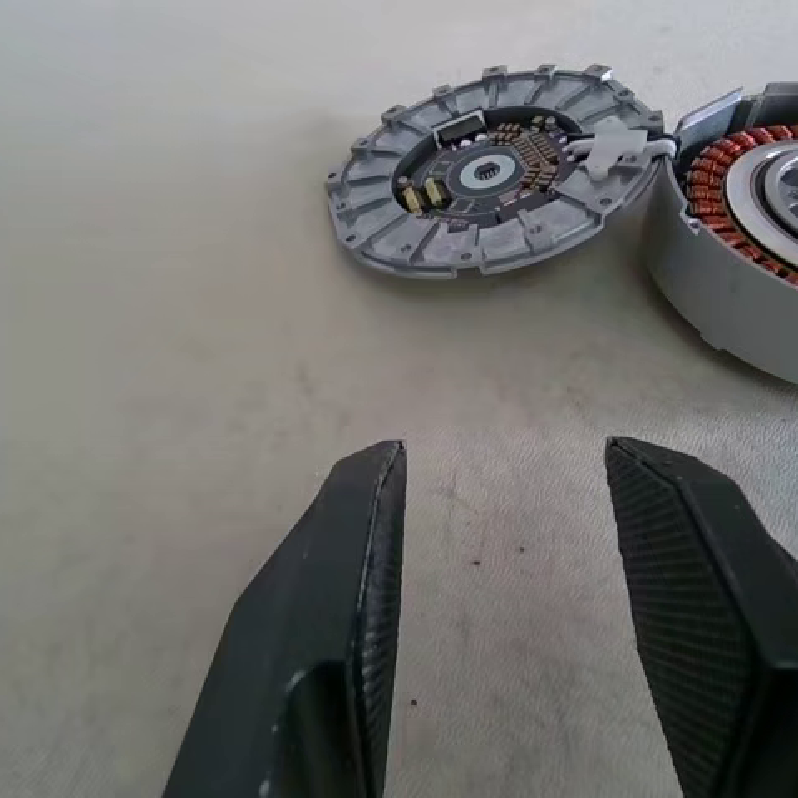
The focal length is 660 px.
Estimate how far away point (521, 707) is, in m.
0.105
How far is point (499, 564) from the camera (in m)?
0.119
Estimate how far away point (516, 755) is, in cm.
10.0
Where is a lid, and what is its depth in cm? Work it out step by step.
Pixel: (487, 178)
Edges: (337, 232), (656, 111)
Apparent size = √((656 − 337)² + (232 − 111)²) = 341 px
Real size ≈ 8.4 cm
Distance = focal length × real size ÷ apparent size = 660 × 8.4 ÷ 341 = 16.3 cm
